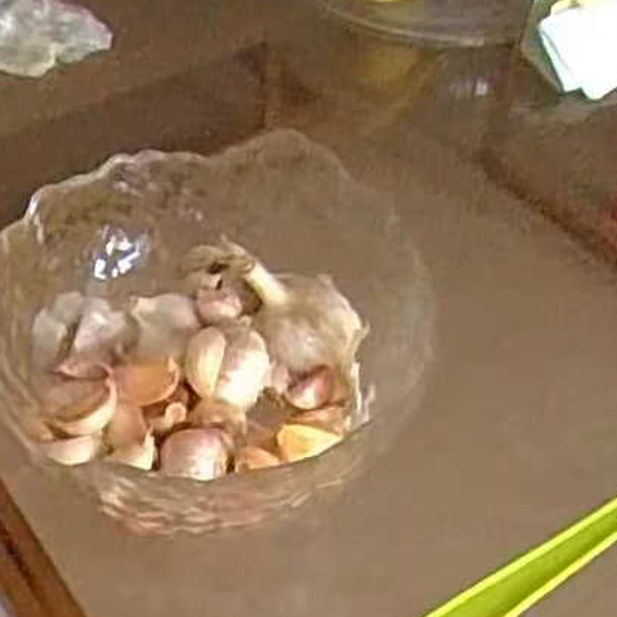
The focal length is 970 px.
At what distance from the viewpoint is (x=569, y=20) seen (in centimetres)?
63.7

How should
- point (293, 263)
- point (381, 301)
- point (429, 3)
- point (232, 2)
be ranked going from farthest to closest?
1. point (232, 2)
2. point (429, 3)
3. point (293, 263)
4. point (381, 301)

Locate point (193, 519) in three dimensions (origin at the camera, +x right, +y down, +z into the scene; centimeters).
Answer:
(-4.0, 7.4, 34.2)

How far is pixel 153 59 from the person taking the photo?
105.0 cm

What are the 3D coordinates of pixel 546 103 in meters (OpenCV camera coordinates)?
(0.163, -0.141, 0.666)

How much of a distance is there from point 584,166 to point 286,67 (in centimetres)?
37.6

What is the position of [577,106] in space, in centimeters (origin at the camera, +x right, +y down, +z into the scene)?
(18.1, -13.6, 65.7)

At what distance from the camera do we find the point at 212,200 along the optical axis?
47.6cm

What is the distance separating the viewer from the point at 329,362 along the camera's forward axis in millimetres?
425

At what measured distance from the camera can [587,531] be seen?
40.6 cm

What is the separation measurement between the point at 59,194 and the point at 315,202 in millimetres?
121

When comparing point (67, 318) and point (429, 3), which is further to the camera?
point (429, 3)

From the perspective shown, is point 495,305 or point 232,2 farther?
point 495,305

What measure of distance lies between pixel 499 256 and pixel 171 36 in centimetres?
45.9

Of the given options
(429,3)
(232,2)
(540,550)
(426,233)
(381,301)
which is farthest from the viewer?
(426,233)

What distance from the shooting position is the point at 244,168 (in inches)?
18.36

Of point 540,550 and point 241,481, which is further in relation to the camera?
point 540,550

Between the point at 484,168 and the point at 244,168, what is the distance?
74.1cm

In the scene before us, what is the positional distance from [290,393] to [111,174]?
13.7cm

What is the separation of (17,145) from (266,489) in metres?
0.876

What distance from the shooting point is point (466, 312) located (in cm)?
113.5

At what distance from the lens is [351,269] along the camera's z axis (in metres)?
0.478

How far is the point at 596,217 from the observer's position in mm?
1175
